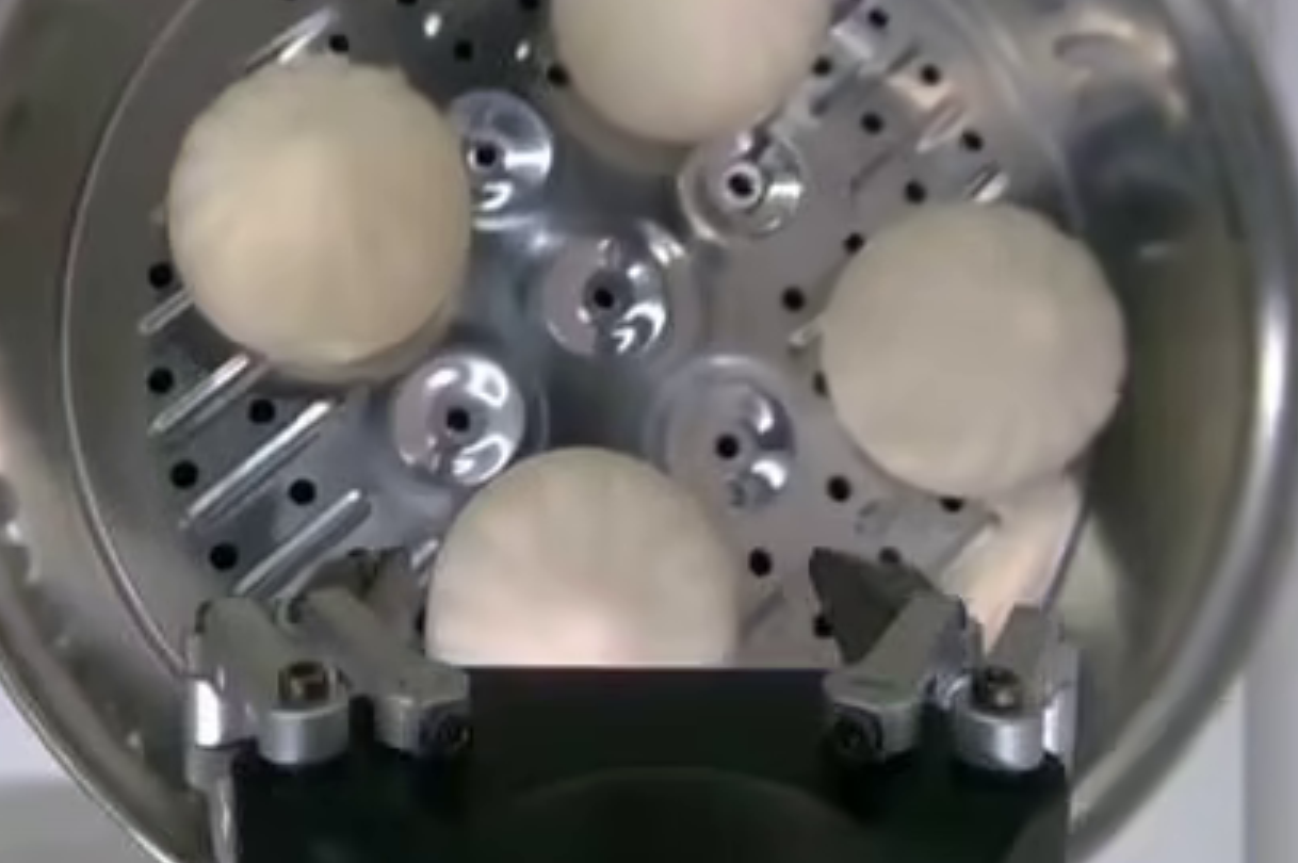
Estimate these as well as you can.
Operator: will need to grip the others, how wide is it
Robot: 2.9 inches
